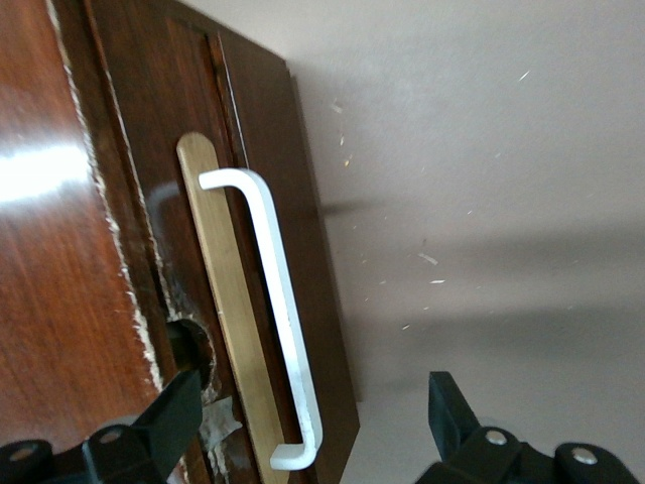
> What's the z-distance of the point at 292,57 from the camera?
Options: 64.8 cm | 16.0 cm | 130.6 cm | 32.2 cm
32.2 cm
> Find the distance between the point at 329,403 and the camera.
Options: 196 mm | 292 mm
292 mm
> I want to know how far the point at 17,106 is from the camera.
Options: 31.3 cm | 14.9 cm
14.9 cm
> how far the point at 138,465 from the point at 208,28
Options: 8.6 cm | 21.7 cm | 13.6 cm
21.7 cm
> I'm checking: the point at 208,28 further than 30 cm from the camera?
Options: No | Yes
No
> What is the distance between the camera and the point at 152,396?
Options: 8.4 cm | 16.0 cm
16.0 cm
